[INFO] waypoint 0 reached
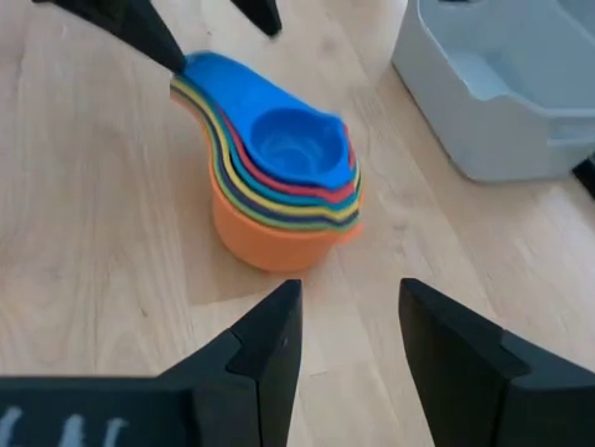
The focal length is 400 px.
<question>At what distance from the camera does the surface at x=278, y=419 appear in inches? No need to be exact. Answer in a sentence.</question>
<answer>From the lens, the surface at x=278, y=419 is about 3 in away.</answer>
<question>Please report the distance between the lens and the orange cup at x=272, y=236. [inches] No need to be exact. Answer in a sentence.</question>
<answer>The estimated depth of the orange cup at x=272, y=236 from the camera is 8 in.</answer>
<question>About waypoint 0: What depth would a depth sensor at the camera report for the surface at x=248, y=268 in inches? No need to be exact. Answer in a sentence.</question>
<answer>Relative to the camera, the surface at x=248, y=268 sits at a depth of 9 in.</answer>
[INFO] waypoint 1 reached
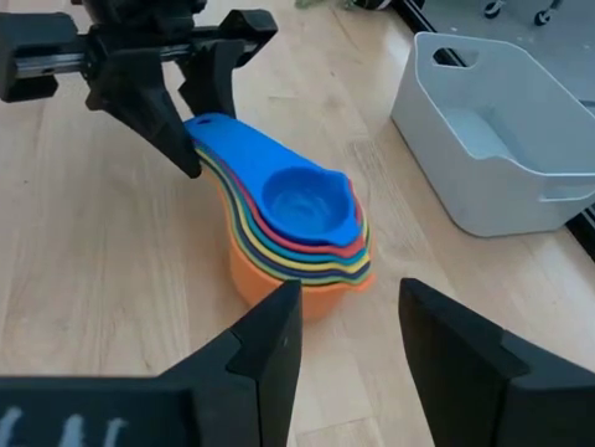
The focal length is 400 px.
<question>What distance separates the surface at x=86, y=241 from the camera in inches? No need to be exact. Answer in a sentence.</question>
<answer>The distance between the lens and the surface at x=86, y=241 is 10 in.</answer>
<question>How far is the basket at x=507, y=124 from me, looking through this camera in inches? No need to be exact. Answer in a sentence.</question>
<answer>The basket at x=507, y=124 has a depth from the camera of 17 in.</answer>
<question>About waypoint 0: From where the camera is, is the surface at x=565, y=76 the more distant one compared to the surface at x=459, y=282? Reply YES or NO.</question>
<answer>YES</answer>
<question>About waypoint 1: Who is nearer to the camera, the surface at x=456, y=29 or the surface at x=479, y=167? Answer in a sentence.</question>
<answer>Of the surface at x=456, y=29 and the surface at x=479, y=167, the lower depth value goes to the surface at x=479, y=167.</answer>
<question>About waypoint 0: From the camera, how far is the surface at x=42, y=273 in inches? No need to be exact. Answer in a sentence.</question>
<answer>The range from the camera to the surface at x=42, y=273 is 8 in.</answer>
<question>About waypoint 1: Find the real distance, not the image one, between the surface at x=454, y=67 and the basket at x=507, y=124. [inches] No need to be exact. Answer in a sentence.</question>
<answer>The surface at x=454, y=67 and the basket at x=507, y=124 sit about 3 in from each other.</answer>
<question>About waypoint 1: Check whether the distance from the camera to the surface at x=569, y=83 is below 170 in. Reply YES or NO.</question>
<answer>YES</answer>
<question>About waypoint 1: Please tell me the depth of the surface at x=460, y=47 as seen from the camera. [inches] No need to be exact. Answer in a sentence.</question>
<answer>The range from the camera to the surface at x=460, y=47 is 16 in.</answer>
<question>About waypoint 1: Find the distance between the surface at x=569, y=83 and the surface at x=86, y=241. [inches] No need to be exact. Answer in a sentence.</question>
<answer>The distance separating the surface at x=569, y=83 and the surface at x=86, y=241 is roughly 127 in.</answer>
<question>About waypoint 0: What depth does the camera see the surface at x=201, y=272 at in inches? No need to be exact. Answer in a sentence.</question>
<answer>The camera sees the surface at x=201, y=272 at a depth of 9 in.</answer>
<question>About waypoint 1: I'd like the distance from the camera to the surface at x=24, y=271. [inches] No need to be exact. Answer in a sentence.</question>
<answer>The estimated depth of the surface at x=24, y=271 from the camera is 9 in.</answer>
